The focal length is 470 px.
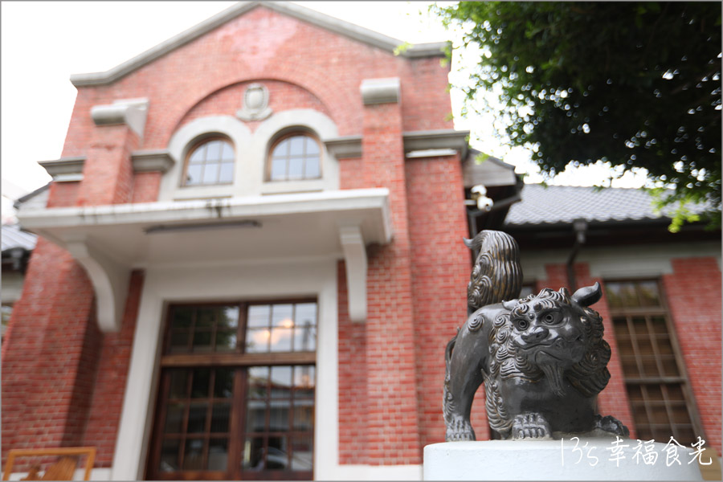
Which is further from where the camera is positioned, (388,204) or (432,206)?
(432,206)

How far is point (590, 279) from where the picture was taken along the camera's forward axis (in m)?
8.68

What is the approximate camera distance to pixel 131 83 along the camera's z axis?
340 inches

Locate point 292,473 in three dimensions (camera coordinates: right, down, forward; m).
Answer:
(-0.89, 3.02, 6.09)

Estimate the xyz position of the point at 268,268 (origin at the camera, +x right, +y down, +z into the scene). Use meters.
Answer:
(-1.37, 0.41, 6.94)

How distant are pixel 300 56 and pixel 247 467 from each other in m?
6.63

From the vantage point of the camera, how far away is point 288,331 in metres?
6.82

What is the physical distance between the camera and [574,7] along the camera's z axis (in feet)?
16.2

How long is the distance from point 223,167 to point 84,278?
2711 mm

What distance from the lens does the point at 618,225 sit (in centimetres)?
837

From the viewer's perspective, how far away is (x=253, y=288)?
22.5 feet

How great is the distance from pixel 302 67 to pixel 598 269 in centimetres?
654

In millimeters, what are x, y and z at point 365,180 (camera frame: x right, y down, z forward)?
(64, -876, 6777)

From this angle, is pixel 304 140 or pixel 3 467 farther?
pixel 304 140

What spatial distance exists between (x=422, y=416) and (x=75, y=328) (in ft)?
16.3

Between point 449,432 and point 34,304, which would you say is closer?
point 449,432

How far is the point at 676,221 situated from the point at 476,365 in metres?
6.13

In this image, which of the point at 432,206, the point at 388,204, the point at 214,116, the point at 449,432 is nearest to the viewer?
the point at 449,432

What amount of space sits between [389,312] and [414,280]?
0.67 metres

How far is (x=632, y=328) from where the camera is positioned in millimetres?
8391

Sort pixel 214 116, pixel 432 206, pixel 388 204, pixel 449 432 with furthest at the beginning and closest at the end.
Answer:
pixel 214 116
pixel 432 206
pixel 388 204
pixel 449 432

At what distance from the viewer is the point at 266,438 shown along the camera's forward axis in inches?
247

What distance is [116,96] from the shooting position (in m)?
8.56
